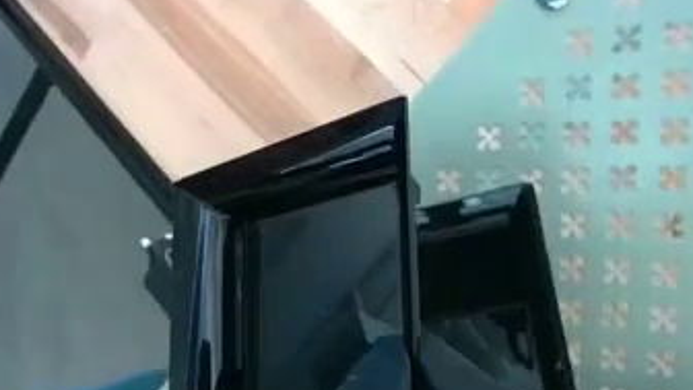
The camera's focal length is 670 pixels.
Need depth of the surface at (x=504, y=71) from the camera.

7.1 in.

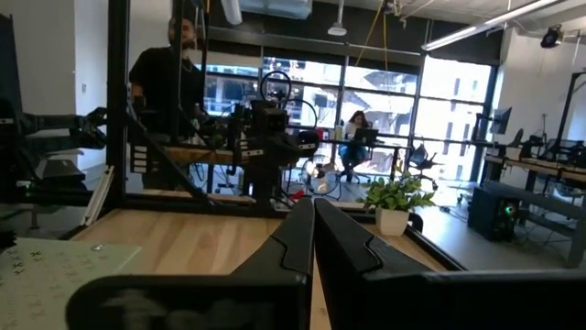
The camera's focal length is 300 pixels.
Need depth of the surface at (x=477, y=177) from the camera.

188.0 in.

